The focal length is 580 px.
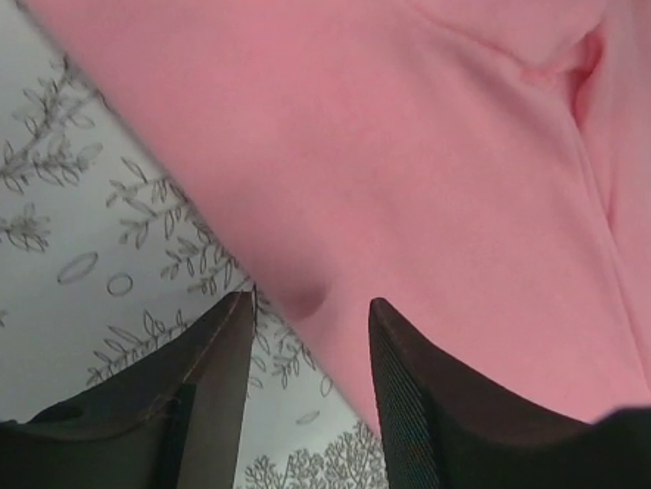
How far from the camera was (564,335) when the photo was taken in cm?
22.2

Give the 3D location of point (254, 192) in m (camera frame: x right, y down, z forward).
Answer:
(-0.019, -0.014, 0.153)

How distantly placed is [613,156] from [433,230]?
7.4cm

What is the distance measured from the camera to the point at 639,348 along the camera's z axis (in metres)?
0.24

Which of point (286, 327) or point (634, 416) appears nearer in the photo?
point (634, 416)

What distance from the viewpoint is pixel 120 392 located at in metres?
0.08

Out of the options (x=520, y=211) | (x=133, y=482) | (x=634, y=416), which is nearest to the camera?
(x=634, y=416)

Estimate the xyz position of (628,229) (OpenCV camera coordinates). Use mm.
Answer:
(113, -6, 217)

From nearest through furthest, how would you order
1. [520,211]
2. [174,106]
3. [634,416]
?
[634,416] < [174,106] < [520,211]

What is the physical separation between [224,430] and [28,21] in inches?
3.81

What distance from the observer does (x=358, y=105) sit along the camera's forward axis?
0.512 feet

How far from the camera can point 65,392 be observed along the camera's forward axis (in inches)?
5.96

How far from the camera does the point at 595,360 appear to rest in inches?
9.23

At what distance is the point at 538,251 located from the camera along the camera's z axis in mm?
203

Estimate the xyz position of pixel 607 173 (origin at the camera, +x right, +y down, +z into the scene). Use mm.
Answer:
(98, -25, 202)

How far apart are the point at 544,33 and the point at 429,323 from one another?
0.09 metres

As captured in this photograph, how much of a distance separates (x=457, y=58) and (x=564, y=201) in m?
0.07

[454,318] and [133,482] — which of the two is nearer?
[133,482]

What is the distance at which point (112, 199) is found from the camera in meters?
0.14

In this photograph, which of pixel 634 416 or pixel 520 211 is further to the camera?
pixel 520 211

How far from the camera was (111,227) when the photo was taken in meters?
0.14

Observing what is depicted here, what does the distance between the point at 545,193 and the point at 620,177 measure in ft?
0.12

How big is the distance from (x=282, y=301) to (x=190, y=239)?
0.03 m
